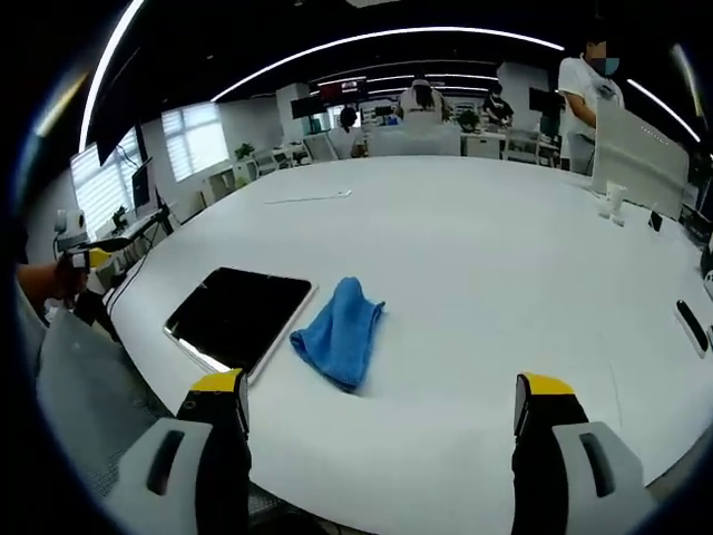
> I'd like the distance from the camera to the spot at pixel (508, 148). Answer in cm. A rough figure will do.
Roughly 232 cm.
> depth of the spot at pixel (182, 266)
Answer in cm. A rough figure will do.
Roughly 42 cm.
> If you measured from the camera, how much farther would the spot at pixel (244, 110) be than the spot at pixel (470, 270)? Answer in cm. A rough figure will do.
Roughly 377 cm.
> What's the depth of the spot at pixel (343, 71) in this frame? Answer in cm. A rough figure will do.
Roughly 386 cm.
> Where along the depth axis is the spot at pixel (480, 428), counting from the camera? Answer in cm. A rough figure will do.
Roughly 13 cm.
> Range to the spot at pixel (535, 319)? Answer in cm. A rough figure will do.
Roughly 20 cm.
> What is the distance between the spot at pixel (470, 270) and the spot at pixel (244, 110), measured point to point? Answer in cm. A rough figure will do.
Roughly 622 cm.
